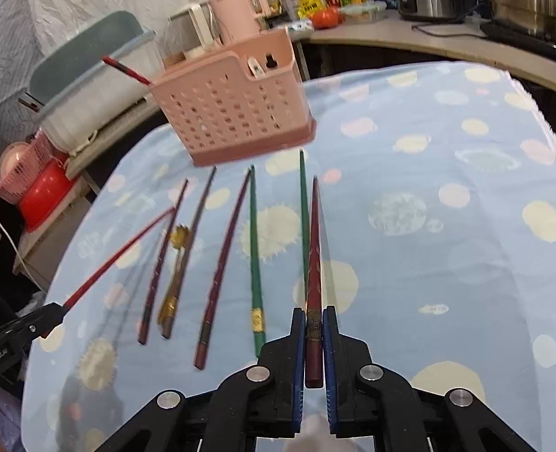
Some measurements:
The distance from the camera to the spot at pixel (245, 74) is 0.29 metres.
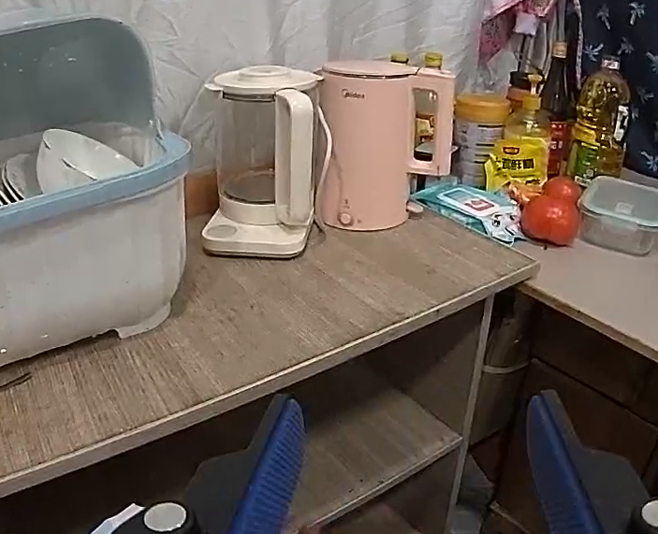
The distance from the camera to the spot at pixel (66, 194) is 0.46 metres.
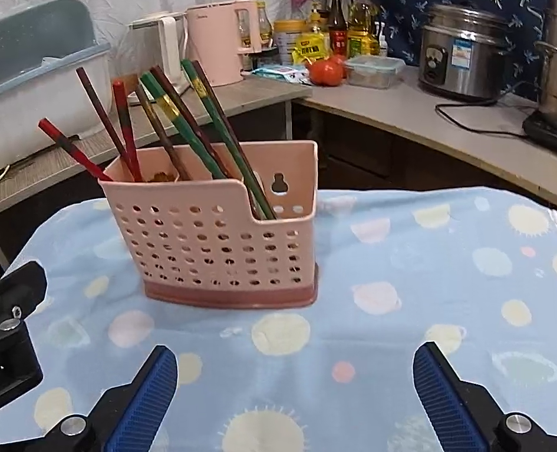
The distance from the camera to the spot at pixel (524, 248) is 0.36 metres.
